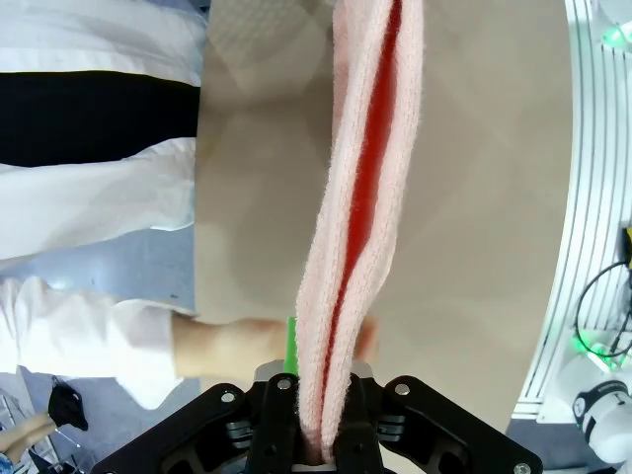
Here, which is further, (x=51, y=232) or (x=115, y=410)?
(x=115, y=410)

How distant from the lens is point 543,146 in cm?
43.6

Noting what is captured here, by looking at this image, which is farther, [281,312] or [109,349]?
[281,312]

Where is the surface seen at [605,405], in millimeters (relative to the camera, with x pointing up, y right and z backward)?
(-289, 517, -434)

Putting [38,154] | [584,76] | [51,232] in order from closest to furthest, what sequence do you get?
[38,154]
[51,232]
[584,76]

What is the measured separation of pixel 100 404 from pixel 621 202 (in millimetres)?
2961

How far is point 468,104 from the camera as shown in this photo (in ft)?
1.485

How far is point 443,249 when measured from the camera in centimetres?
50.0

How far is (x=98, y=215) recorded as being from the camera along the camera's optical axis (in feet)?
1.406

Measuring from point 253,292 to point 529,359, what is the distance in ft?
1.570

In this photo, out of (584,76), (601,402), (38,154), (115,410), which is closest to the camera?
(38,154)

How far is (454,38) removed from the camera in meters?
0.436

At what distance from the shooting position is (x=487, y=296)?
0.497m

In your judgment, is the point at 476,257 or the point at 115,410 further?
the point at 115,410

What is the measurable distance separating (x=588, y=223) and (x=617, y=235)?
85 mm

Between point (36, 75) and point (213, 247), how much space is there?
0.392 m

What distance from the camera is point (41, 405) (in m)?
2.392

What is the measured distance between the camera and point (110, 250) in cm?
176.7

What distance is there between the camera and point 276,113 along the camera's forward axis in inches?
20.52

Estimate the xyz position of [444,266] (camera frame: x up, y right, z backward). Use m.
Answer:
(-0.035, 0.192, -0.505)

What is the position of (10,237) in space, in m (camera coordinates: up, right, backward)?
(0.006, -0.355, -0.309)

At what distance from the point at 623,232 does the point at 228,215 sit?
76.9 centimetres

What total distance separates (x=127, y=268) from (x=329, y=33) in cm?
170.4
